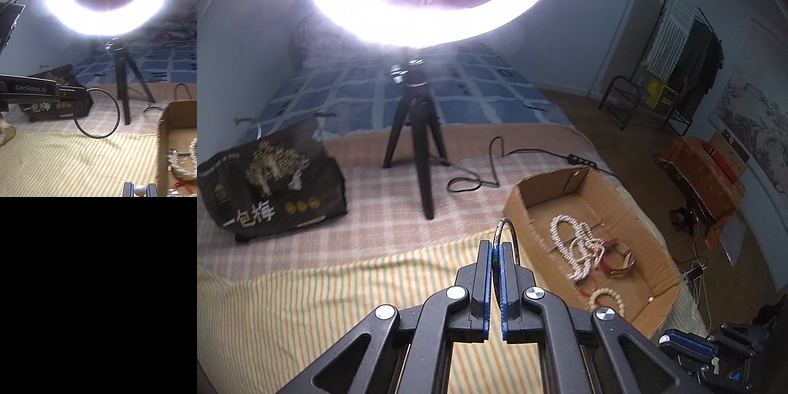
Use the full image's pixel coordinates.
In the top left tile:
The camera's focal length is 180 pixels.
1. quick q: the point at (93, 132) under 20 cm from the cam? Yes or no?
no
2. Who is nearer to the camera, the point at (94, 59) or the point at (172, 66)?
the point at (172, 66)
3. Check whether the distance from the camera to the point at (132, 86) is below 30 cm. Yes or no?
no
